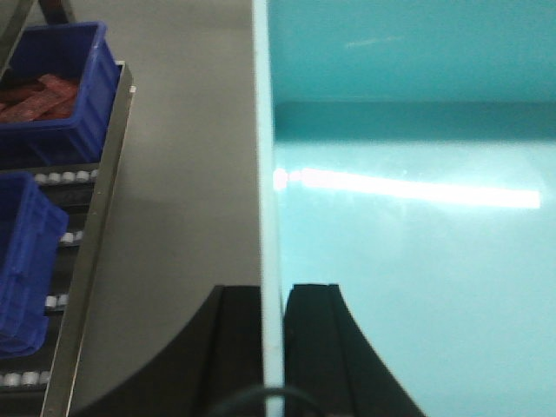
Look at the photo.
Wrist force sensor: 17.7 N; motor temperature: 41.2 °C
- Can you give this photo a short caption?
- A gripper hovers over the edge of a pale turquoise bin, with blue crates on rollers off to the left.
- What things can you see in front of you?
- I can see a large pale turquoise bin, two dark blue crates on a roller track, some reddish items in one of them, and my black gripper fingers.
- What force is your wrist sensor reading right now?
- My wrist force sensor reads 17.7 N.
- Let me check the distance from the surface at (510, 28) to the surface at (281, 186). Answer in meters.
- They're about 0.139 m apart.
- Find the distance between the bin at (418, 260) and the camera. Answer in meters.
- The bin at (418, 260) sits about 0.199 m away.
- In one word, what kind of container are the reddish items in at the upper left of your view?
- Crate
